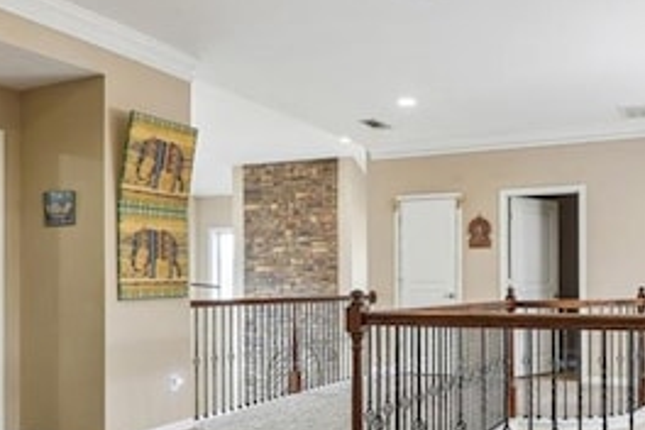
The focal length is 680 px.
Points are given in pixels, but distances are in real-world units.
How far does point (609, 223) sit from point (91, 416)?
4.91 meters

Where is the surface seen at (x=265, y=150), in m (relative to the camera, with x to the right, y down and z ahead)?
(-0.66, -0.79, 9.04)

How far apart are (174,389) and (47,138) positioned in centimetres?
187

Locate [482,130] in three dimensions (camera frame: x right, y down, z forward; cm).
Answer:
(169, -86, 698)

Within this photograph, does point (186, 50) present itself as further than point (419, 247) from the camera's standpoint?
No

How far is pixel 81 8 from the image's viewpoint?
4.25 meters

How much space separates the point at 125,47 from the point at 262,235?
5.24 m

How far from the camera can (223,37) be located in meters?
4.62

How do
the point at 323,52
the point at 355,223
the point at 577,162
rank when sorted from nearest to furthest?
the point at 323,52
the point at 577,162
the point at 355,223

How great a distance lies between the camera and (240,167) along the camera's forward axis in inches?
395

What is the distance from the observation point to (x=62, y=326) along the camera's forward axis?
463cm

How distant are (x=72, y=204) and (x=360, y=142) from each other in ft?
12.3

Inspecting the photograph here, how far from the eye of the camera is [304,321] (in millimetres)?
7615

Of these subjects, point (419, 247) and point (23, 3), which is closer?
point (23, 3)

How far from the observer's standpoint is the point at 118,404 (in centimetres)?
447

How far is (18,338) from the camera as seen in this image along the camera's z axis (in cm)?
480

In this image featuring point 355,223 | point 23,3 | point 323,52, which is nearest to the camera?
point 23,3

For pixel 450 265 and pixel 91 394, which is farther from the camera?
pixel 450 265

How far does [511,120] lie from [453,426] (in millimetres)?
3243

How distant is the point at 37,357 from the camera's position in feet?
15.5

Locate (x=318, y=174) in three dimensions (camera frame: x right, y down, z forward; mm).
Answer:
(19, -511, 9376)

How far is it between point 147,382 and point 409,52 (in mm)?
2829

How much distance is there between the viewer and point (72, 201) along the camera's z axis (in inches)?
184
